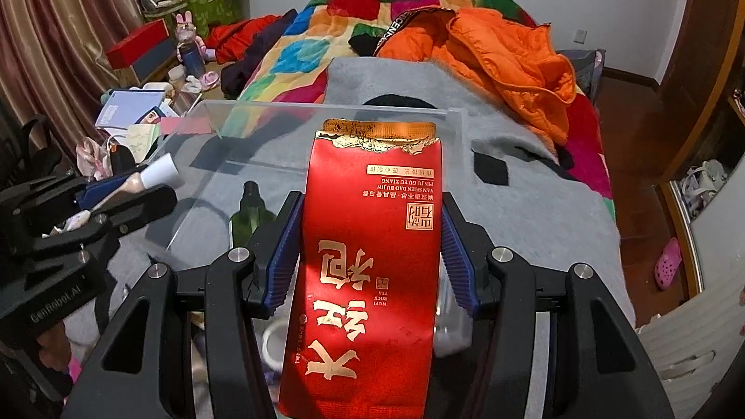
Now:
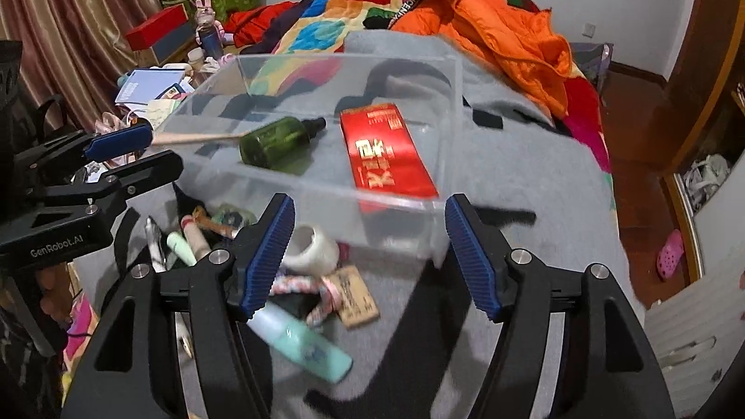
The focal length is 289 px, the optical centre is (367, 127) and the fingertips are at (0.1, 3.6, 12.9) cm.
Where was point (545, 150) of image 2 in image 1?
[553, 203]
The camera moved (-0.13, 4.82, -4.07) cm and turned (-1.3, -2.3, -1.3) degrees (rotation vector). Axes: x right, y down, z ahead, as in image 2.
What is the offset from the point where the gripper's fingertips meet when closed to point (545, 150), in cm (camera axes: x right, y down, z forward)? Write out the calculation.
Match in image 1: (553, 203)
Lens distortion: too large to triangulate
Depth by eye ≈ 25.1 cm
Right of the camera ≈ 18.1 cm
Down from the camera ≈ 2.3 cm
Offset = (right, down, depth) − fingertips = (18.1, 2.3, 25.1) − (0.1, 3.6, 12.9) = (18.0, -1.3, 12.2) cm
Would the fingertips close on that exact spot? no
